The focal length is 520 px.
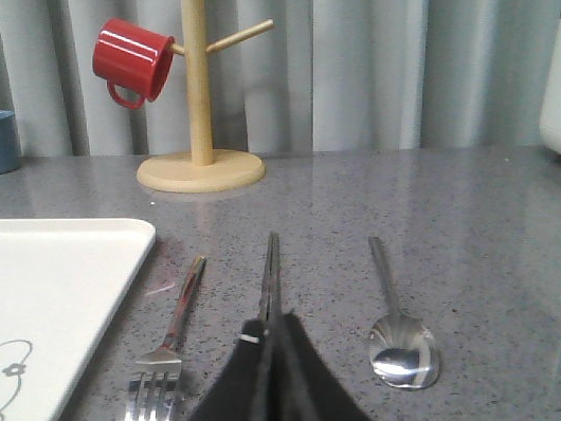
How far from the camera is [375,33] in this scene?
26.24 inches

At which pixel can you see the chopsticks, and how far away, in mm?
(272, 276), 369 mm

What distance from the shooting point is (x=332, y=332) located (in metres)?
0.30

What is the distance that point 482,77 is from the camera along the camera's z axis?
2.224 feet

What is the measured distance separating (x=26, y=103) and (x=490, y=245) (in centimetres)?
58.3

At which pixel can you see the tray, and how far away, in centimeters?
(24, 292), 34.7 centimeters

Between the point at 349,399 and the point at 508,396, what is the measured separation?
0.678 feet

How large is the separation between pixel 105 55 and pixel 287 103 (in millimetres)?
245

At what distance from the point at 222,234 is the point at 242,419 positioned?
0.37 metres

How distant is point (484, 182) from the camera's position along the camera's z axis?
571 mm

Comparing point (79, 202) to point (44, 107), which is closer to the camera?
point (79, 202)

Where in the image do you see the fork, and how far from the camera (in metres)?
(167, 340), 0.290 metres

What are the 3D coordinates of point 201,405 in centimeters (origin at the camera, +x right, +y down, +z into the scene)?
(-1.2, 3.0, 7.9)

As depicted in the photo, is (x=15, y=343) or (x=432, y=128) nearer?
(x=15, y=343)

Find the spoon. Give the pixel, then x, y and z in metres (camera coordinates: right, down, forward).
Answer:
[401,340], at (0.068, 0.073, 0.294)

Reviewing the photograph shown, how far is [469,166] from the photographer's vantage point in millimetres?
632

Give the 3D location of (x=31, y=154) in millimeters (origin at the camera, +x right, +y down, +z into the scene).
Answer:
(-335, -75, 697)

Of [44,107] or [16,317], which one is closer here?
[16,317]

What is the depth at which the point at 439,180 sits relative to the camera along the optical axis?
0.58m

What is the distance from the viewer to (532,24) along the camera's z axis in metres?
0.67

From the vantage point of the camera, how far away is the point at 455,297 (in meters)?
0.34
